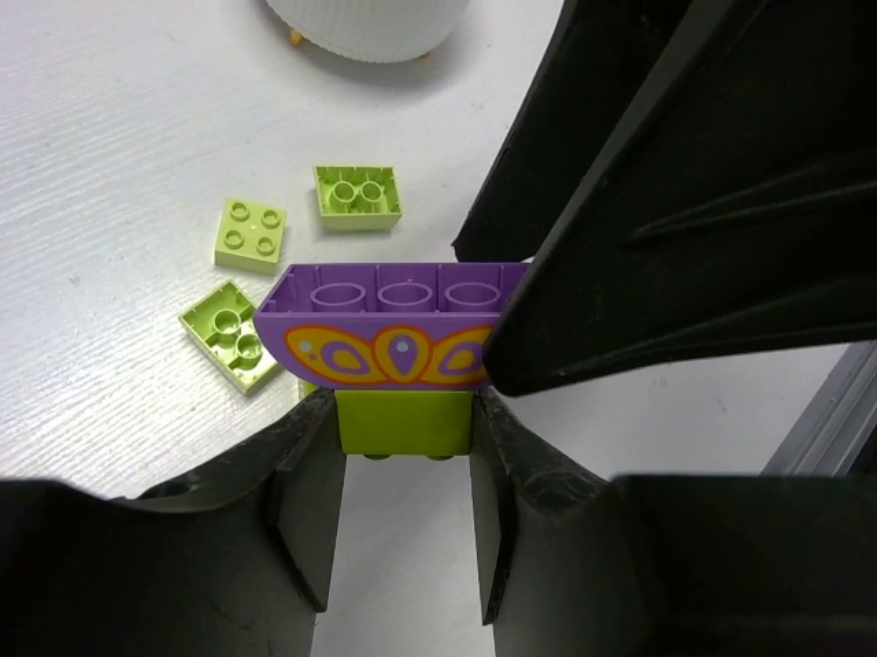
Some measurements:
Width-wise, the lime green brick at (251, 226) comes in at 3.1 cm.
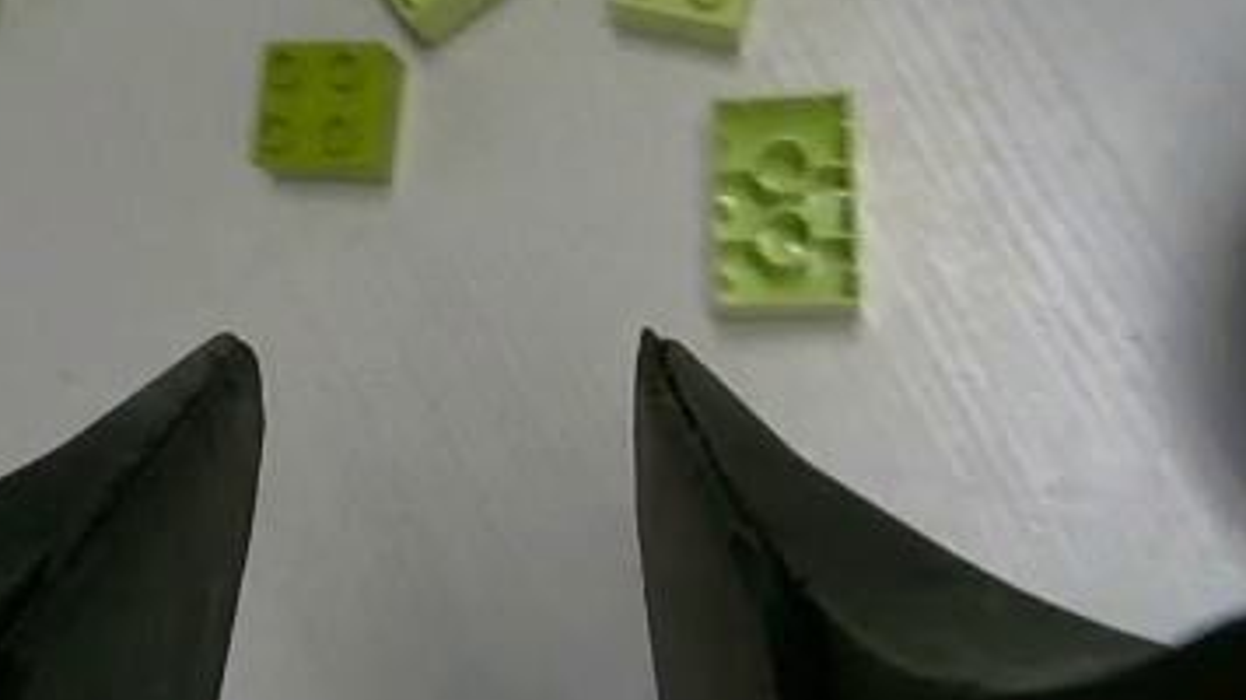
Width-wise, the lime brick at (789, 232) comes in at 3.1 cm.
